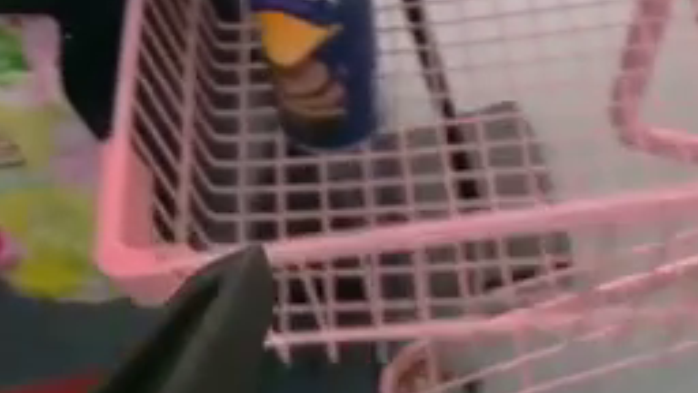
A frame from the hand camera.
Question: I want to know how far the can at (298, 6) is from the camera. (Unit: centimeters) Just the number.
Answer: 49.4

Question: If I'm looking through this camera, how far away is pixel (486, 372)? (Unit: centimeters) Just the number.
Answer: 104.5

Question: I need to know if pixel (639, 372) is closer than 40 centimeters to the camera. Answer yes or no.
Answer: No.

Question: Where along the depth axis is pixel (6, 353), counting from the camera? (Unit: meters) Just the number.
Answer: 0.674

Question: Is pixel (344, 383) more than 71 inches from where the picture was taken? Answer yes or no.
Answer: No.

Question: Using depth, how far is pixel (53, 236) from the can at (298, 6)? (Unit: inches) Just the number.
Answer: 9.8

